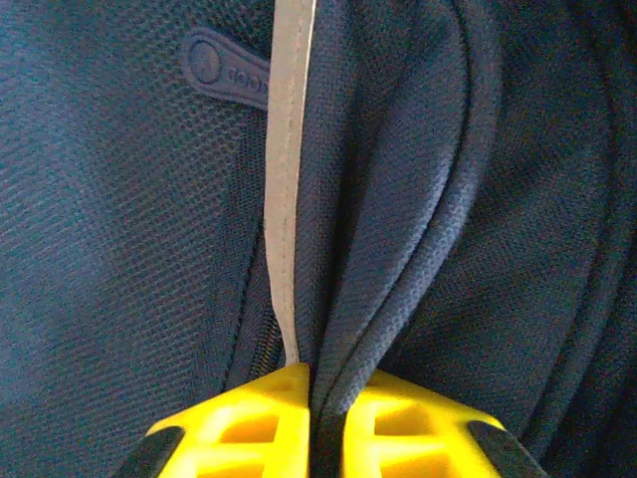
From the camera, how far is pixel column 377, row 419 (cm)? approximately 7.1 cm
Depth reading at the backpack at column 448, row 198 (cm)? approximately 6.2 cm
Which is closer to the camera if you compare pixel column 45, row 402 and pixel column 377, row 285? pixel column 377, row 285
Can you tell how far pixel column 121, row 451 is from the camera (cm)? approximately 12.2 cm
